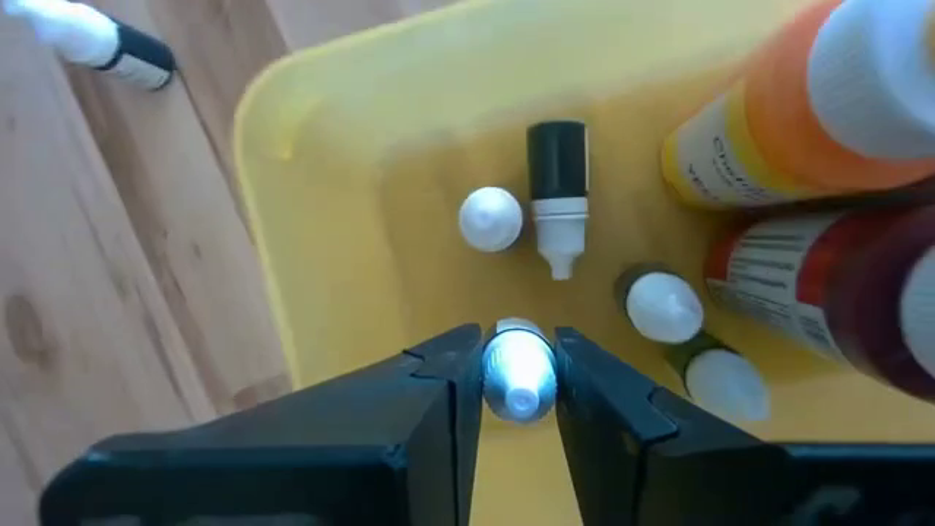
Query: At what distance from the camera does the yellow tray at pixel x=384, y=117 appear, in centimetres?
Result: 17.0 cm.
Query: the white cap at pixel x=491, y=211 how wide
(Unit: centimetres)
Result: 1.8 cm.
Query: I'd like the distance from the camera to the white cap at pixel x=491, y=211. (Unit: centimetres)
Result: 13.0 cm.
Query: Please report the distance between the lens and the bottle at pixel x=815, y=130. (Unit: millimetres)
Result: 77 mm.
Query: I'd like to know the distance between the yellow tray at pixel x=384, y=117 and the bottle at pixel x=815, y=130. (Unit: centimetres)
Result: 13.2 cm.
